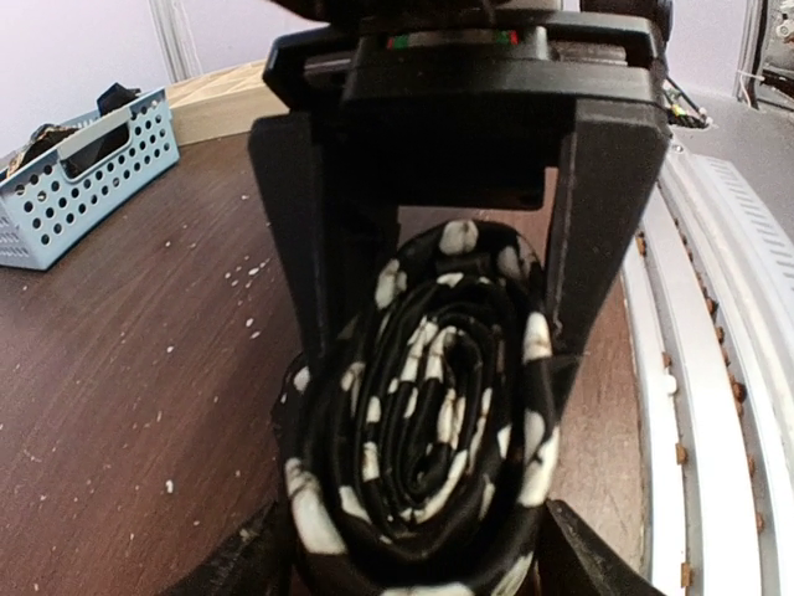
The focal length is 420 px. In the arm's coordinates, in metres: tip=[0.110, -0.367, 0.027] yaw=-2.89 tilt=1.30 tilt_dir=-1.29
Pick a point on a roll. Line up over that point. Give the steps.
Roll: pixel (428, 411)
Going straight down, the gripper lands at: (412, 523)
Offset right in the image ≈ 0.006 m
Offset up in the image ≈ 0.013 m
Image right, in the arm's axes = (cos(yaw), sin(yaw)) = (cos(-2.89), sin(-2.89)) = (-0.969, -0.249)
Image up, in the arm's axes = (-sin(yaw), cos(yaw)) = (0.249, -0.969)
Move = offset right × image right + offset up × image up = 0.006 × (-0.969, -0.249) + 0.013 × (0.249, -0.969) = (-0.003, -0.014) m
New position = tip + move = (0.110, -0.367) + (-0.003, -0.014) = (0.107, -0.381) m
Length of the move = √((-0.003)² + (-0.014)²) = 0.014 m
Lined up before moving (within 0.02 m)? 0.014 < 0.02, so yes
